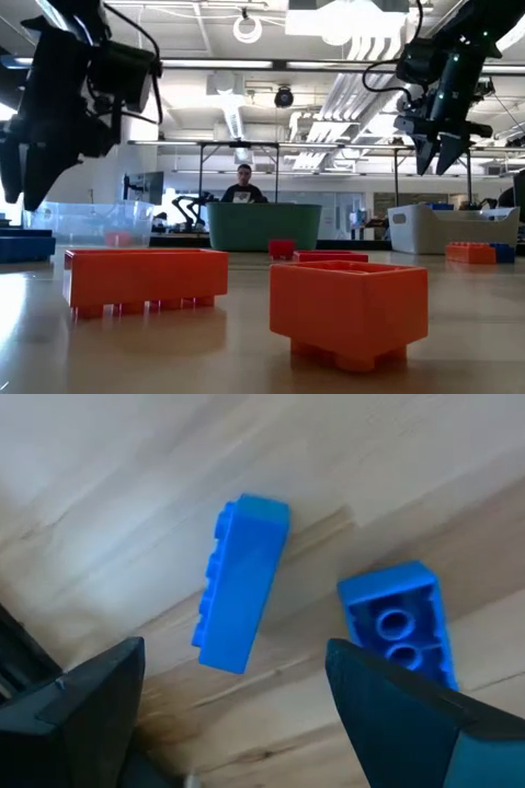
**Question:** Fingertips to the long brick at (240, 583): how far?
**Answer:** 26 mm

